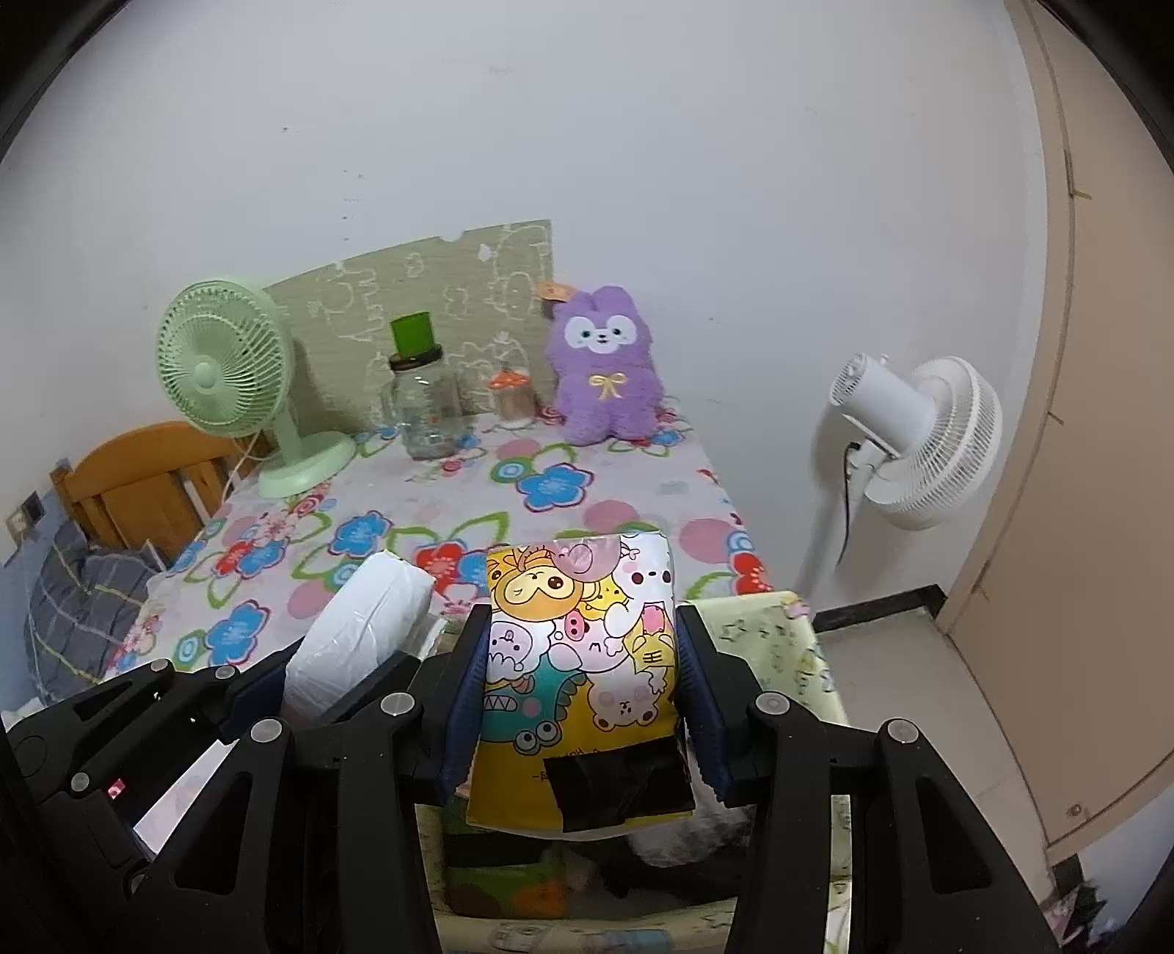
Camera-frame coordinates of the cartoon-print pack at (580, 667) (x right, y down, z forward), in cm? -> (-0.1, 3.8, 9.9)
Give me the signed offset of the purple plush rabbit from the camera along each of the axes x right, y down, z forward, in cm. -> (2.2, -19.9, 53.8)
